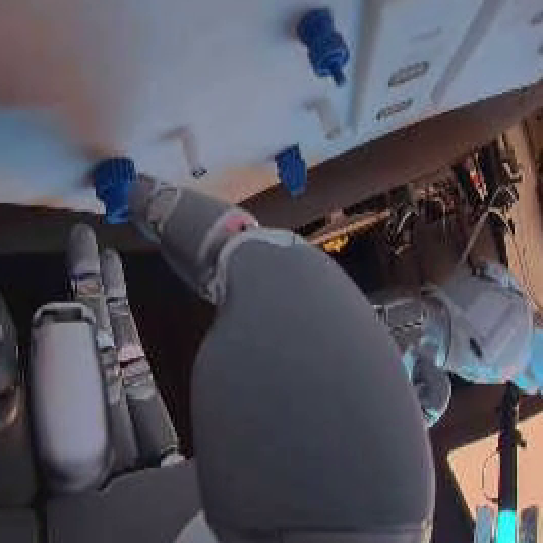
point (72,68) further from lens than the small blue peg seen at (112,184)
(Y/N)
N
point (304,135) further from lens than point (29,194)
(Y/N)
Y
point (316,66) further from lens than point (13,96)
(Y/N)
Y
